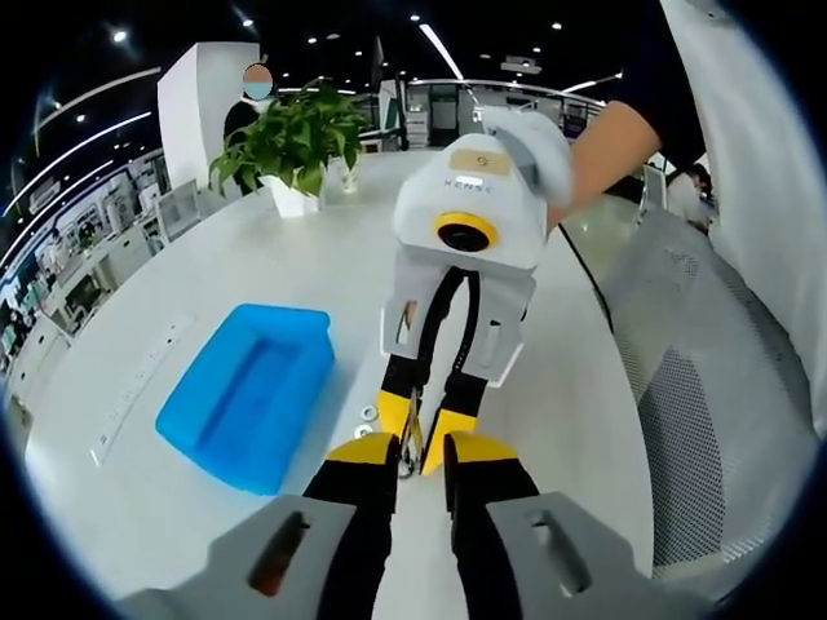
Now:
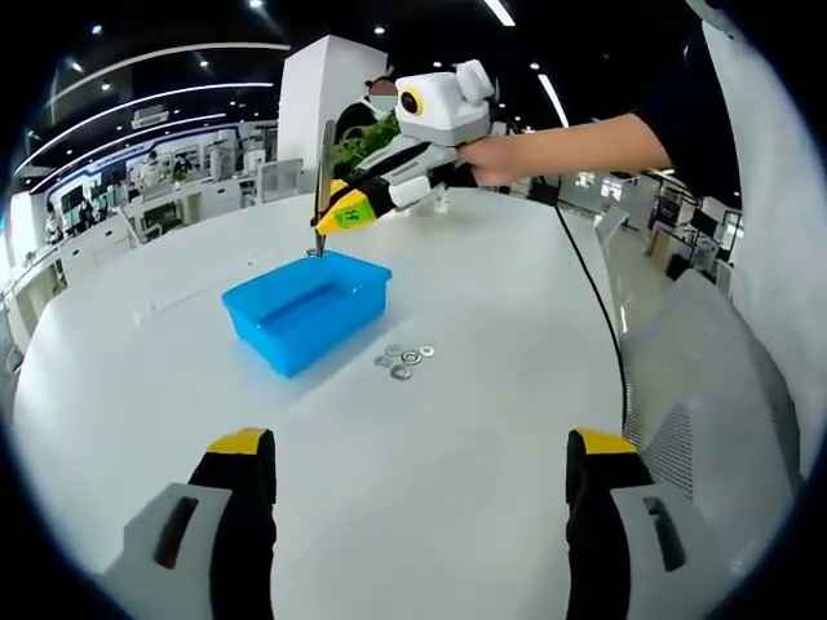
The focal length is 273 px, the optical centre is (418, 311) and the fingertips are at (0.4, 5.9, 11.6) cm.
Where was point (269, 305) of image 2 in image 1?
[205, 409]
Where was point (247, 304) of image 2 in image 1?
[181, 422]
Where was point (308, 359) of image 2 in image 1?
[280, 467]
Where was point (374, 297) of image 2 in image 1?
[320, 351]
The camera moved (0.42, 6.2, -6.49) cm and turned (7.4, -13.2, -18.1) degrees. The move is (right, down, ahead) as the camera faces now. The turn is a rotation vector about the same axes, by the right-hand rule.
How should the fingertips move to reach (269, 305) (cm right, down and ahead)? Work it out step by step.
Same point in image 1: (205, 409)
Lens distortion: large, but it mostly cancels out here
Without the rotation = (205, 409) rotated by (-7.4, 13.2, 18.1) degrees = (264, 377)
Disparity in y = 377 - 305 = 72 px
Pixels from centre = 377 - 311 = 66 px
Depth = (focal length * move down - pixels from centre * move ahead) / disparity = (273 * 6.2 - 66 * (-6.49)) / 72 = (1692.6 - (-428.34)) / 72 = 2120.94 / 72 = 29.5 cm
Right of the camera ~ -18.1 cm
Down from the camera ~ -0.7 cm
Offset = (right, down, depth) - fingertips = (-18.1, -0.7, 29.5) - (0.4, 5.9, 11.6) = (-18.5, -6.6, 17.9) cm
If I closed now, would that point be between the fingertips? no
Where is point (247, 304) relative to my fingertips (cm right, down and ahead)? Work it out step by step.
Same point in image 1: (181, 422)
Lens distortion: too large to triangulate
Depth ~ 27.1 cm
Right of the camera ~ -19.8 cm
Down from the camera ~ -0.9 cm
Offset = (right, down, depth) - fingertips = (-19.8, -0.9, 27.1) - (0.4, 5.9, 11.6) = (-20.2, -6.8, 15.5) cm
If I closed now, would that point be between the fingertips? no
